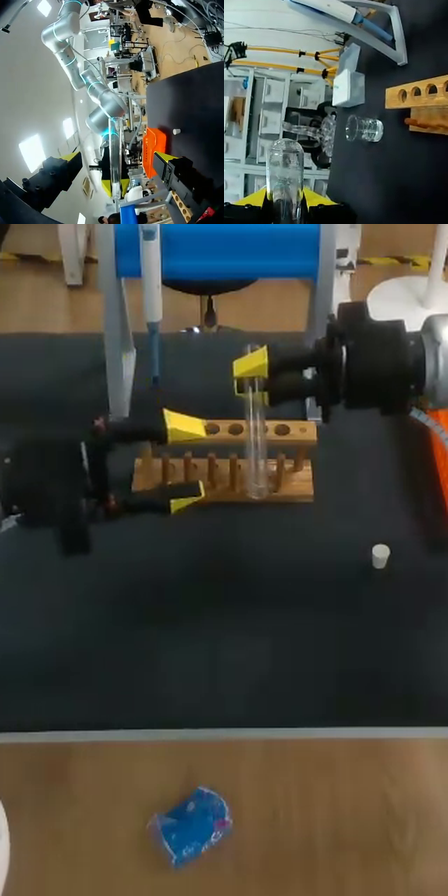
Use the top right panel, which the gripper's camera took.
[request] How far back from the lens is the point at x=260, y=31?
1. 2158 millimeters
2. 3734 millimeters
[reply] 1
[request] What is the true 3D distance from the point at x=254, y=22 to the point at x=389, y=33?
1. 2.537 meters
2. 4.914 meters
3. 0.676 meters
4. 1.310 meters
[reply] 1
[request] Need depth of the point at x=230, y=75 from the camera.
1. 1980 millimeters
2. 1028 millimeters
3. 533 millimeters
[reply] 1
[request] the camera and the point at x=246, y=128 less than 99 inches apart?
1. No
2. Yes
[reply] 2
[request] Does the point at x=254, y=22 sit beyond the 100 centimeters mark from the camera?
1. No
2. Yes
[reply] 2
